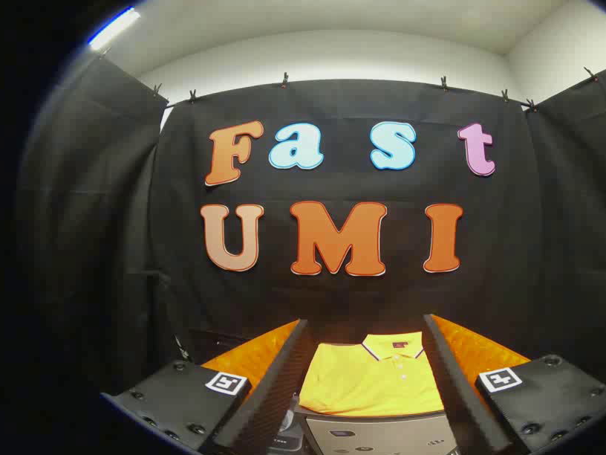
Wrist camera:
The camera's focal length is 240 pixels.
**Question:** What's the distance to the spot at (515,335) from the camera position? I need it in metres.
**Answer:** 0.704 metres.

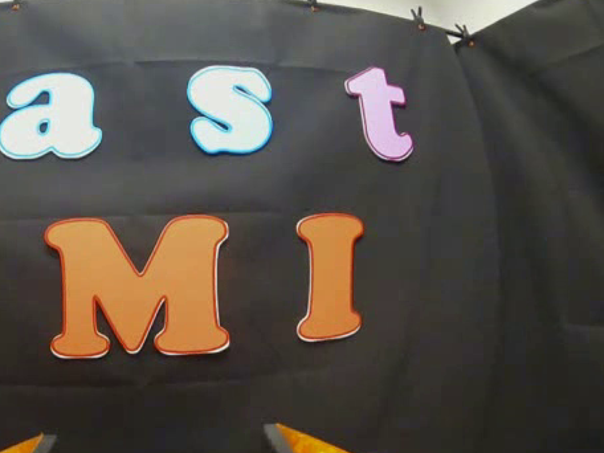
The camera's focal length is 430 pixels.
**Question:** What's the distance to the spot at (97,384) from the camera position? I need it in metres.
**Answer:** 0.725 metres.

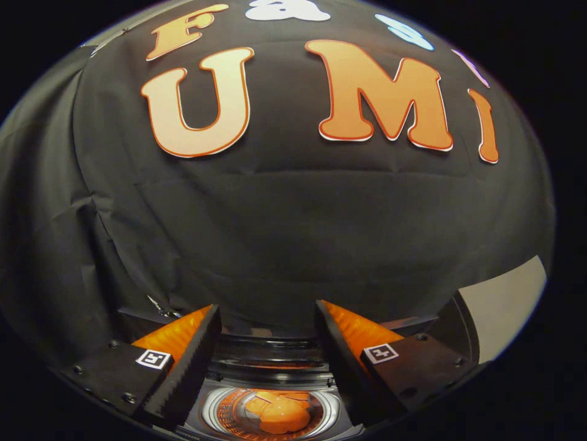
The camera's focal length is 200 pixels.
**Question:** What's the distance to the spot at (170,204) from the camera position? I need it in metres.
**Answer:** 0.474 metres.

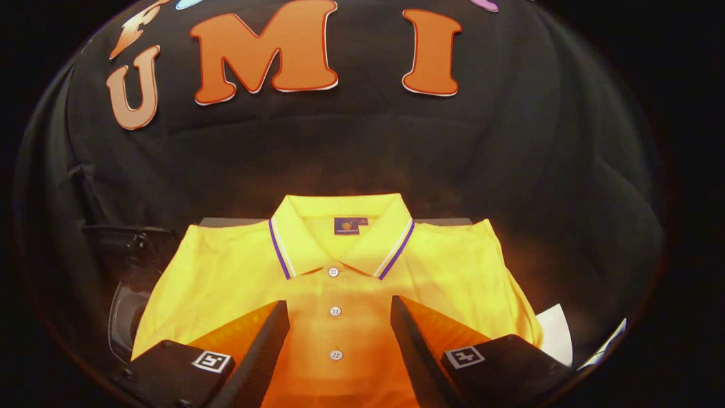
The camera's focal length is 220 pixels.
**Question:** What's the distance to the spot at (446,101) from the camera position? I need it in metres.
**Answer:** 0.519 metres.

